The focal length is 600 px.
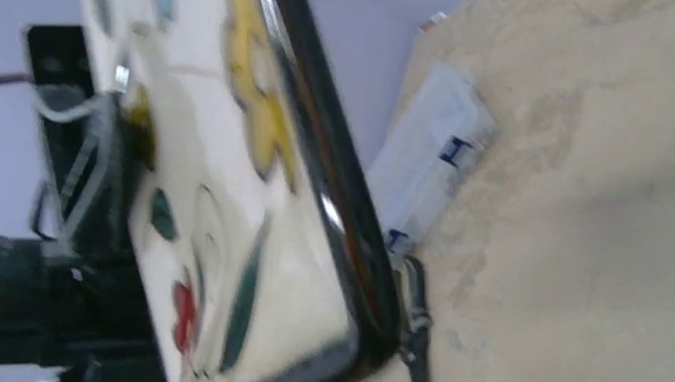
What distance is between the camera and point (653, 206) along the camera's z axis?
1.217 ft

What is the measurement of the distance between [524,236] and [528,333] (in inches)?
3.41

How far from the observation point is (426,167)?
611 millimetres

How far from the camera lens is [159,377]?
14.01 inches

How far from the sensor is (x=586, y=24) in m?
0.52

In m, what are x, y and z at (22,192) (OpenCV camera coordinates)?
(-0.350, 0.003, 0.696)

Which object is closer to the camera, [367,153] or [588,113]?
[588,113]

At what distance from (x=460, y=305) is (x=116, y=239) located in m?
0.34

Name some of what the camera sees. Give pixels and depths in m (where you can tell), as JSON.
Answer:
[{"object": "plate", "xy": [205, 149]}, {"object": "box", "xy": [431, 168], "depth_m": 0.605}]

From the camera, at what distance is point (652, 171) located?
15.13 inches

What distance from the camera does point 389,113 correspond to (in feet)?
2.90

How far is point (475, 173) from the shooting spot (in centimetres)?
59.4

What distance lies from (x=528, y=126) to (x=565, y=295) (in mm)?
188

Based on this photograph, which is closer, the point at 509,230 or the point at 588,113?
the point at 588,113

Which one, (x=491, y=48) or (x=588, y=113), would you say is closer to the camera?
(x=588, y=113)

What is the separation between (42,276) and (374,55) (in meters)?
0.64

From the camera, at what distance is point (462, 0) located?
32.66 inches

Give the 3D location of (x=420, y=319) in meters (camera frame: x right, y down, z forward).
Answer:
(0.081, 0.124, 0.568)
